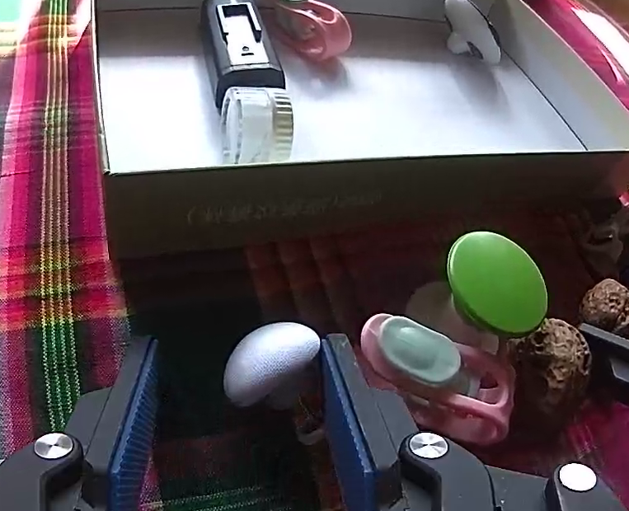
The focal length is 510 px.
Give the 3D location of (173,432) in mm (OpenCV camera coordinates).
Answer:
(-34, 44, 117)

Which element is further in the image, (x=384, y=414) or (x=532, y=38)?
(x=532, y=38)

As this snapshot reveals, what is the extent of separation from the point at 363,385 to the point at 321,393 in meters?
0.027

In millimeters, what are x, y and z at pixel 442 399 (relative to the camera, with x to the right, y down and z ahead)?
(32, 36, 120)

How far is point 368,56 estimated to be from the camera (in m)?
0.236

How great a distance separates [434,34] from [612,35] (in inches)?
11.34

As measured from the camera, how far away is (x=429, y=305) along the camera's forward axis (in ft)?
0.511

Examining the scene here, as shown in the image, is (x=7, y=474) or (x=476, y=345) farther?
(x=476, y=345)

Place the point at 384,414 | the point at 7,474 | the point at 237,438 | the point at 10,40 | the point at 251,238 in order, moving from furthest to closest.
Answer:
the point at 10,40 > the point at 251,238 > the point at 237,438 > the point at 384,414 > the point at 7,474

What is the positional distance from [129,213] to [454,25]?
0.721 feet

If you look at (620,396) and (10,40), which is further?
(10,40)

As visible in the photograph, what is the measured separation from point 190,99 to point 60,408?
0.406ft

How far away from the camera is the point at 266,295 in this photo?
14.7 centimetres

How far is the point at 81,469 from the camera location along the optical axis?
0.072m

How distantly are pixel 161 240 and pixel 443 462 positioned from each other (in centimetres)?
9.4

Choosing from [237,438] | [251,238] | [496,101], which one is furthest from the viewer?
[496,101]

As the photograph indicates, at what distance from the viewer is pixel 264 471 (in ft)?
0.387

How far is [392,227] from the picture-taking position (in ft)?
0.566

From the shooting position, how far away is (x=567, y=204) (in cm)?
21.1

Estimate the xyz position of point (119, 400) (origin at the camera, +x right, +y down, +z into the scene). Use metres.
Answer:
(-0.037, 0.029, 0.091)

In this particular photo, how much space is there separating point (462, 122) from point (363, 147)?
6.1 cm

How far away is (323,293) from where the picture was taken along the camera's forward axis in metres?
0.152

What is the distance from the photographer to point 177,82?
0.618 feet
